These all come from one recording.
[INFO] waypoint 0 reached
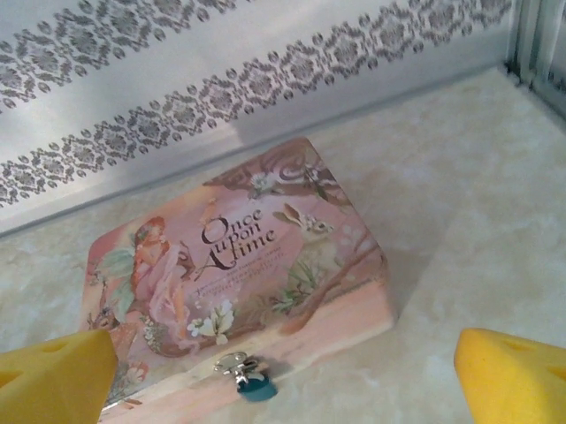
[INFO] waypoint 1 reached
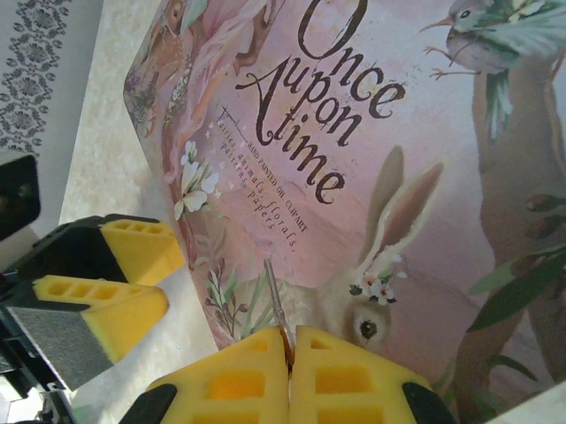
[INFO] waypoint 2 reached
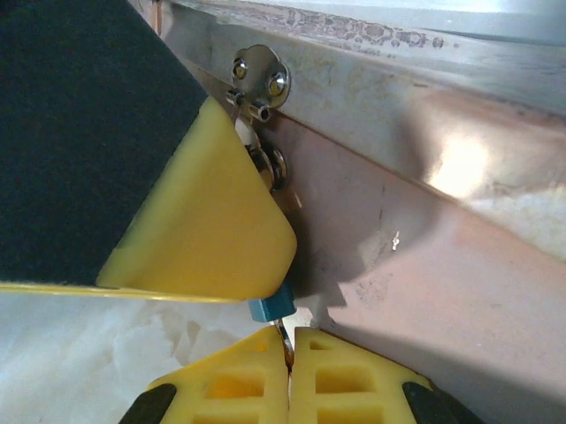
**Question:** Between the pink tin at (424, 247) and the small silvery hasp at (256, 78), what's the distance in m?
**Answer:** 0.055

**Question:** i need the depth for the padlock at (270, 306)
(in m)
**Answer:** 0.082

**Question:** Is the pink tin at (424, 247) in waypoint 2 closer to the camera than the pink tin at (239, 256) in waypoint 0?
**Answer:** yes

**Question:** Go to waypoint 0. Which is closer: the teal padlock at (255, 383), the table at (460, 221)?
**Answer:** teal padlock

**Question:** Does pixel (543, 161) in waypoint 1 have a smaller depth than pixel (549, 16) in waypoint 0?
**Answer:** yes

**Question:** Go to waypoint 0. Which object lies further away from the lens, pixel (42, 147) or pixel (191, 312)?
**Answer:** pixel (42, 147)

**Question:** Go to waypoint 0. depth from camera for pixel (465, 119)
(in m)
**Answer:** 0.394

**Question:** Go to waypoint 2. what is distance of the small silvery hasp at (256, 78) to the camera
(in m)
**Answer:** 0.083

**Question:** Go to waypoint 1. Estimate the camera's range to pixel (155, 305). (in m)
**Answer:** 0.182

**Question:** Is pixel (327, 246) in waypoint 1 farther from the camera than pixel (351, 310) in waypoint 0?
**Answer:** no

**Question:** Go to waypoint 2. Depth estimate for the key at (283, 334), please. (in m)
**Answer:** 0.086

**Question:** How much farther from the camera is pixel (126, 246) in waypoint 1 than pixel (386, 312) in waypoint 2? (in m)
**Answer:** 0.168

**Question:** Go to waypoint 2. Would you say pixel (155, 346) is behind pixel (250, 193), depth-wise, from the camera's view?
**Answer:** yes

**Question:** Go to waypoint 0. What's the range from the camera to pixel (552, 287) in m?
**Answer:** 0.256

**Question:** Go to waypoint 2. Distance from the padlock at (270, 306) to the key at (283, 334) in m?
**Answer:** 0.010

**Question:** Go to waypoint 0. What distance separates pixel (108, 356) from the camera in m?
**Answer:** 0.091

